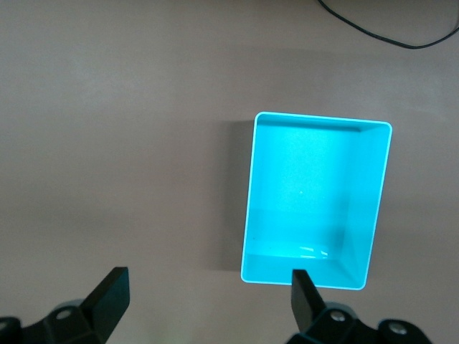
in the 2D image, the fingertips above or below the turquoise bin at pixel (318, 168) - Below
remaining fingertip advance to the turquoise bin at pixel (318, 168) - 402 mm
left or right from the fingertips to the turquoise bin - Right
